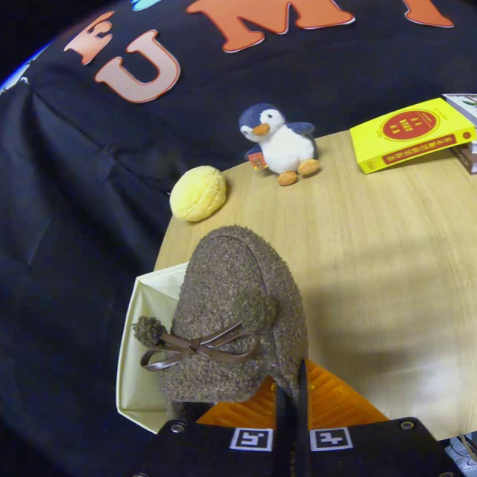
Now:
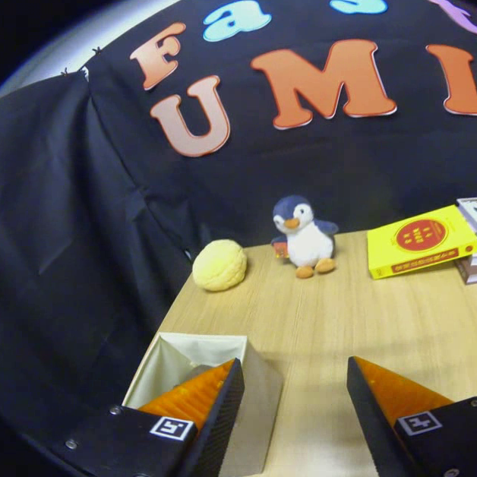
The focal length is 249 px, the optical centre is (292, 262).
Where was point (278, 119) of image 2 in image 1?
[227, 45]
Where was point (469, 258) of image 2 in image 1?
[468, 146]
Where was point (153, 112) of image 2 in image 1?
[97, 78]
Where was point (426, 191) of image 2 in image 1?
[406, 87]
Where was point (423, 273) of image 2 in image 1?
[420, 164]
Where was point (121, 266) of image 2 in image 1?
[107, 227]
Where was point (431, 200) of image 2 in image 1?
[414, 98]
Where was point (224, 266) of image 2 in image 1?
[200, 192]
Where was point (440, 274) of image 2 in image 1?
[440, 164]
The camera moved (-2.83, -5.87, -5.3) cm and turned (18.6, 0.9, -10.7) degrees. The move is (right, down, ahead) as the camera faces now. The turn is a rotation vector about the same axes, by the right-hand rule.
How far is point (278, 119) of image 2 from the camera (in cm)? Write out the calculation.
Match in image 1: (227, 45)
Lens distortion: too large to triangulate
Estimated depth ~ 62.8 cm
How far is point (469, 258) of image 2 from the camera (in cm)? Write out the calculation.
Match in image 1: (468, 146)
Lens distortion: too large to triangulate
Estimated depth ~ 46.0 cm
